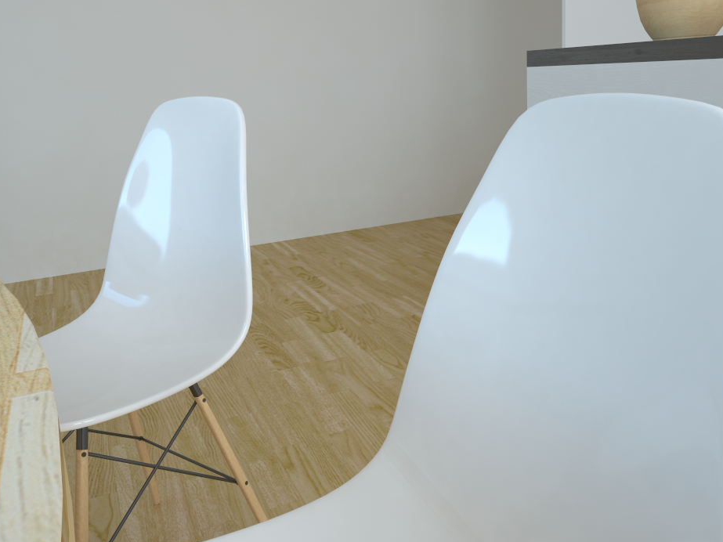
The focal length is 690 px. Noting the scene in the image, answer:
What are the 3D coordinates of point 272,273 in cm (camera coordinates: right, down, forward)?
(-42, 1, 332)

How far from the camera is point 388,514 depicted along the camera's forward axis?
74cm

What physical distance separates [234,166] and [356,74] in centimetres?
284

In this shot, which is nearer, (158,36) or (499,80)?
(158,36)

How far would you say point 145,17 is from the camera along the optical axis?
3.37 meters

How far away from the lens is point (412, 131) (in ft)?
13.5

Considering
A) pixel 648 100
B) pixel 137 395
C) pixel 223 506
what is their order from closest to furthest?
1. pixel 648 100
2. pixel 137 395
3. pixel 223 506

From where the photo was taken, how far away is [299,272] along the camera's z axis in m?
3.31

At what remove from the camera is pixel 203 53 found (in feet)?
11.5

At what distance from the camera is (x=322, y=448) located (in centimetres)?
179

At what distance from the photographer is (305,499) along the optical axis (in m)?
1.59

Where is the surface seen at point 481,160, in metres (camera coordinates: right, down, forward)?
(0.76, -0.69, 4.35)

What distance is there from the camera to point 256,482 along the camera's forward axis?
5.46 ft

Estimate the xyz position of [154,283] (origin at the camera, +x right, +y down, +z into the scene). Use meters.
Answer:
(-0.41, 0.03, 1.36)

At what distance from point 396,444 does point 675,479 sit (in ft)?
1.18

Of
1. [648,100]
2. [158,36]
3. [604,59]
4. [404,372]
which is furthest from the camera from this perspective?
[158,36]

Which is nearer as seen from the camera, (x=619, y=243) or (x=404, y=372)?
(x=619, y=243)

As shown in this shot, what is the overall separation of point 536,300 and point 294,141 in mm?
3326

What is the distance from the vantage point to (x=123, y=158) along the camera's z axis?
3491 mm

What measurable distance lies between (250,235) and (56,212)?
3.31ft

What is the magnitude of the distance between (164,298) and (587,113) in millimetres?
973

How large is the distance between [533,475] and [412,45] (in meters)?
3.67

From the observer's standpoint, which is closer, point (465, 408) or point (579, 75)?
point (465, 408)
